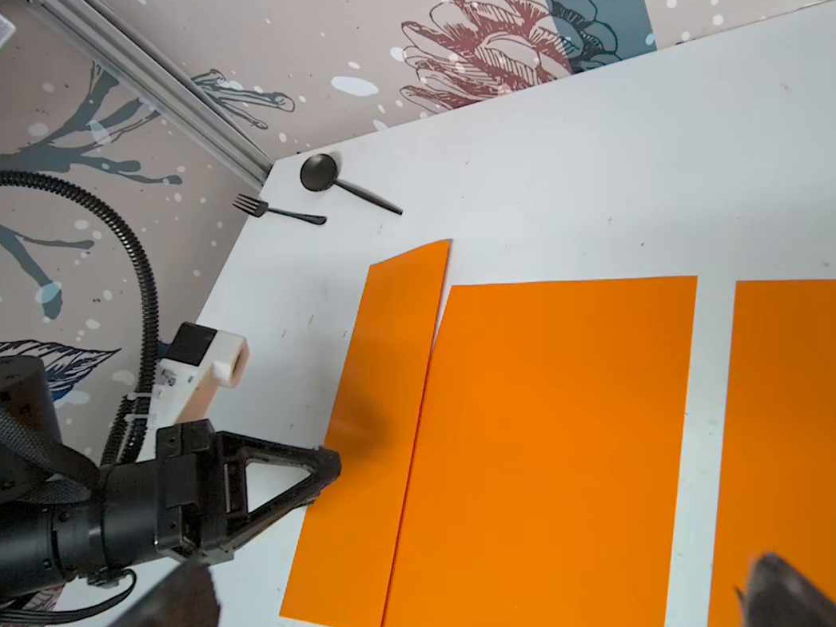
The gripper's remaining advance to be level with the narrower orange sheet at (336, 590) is 7.6 inches.
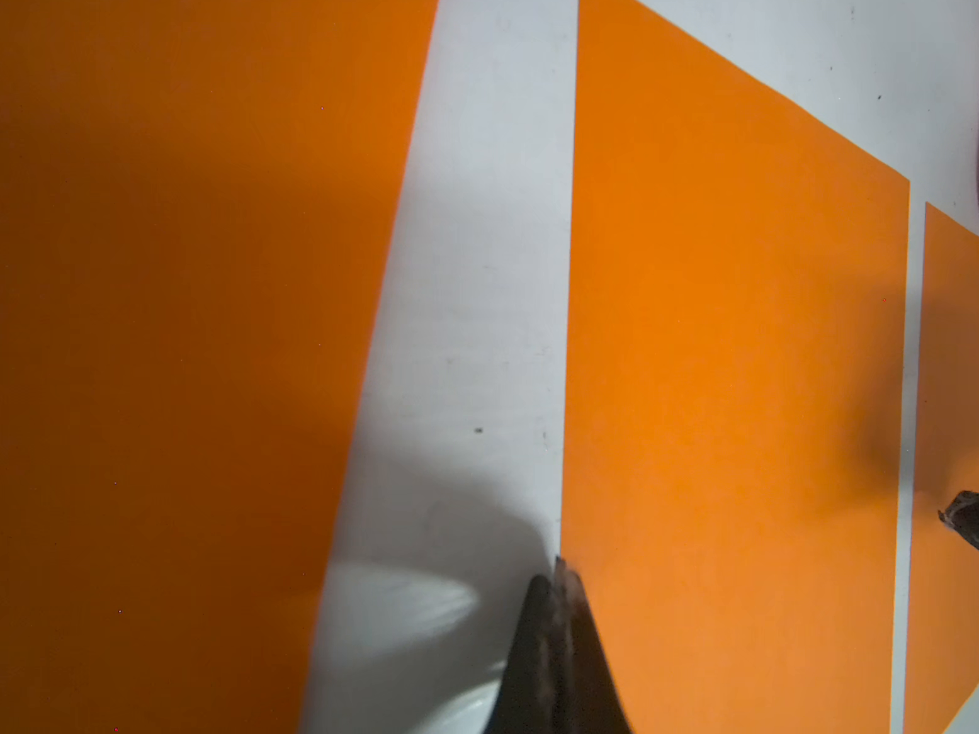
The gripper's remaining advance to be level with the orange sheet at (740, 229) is 2.8 inches.
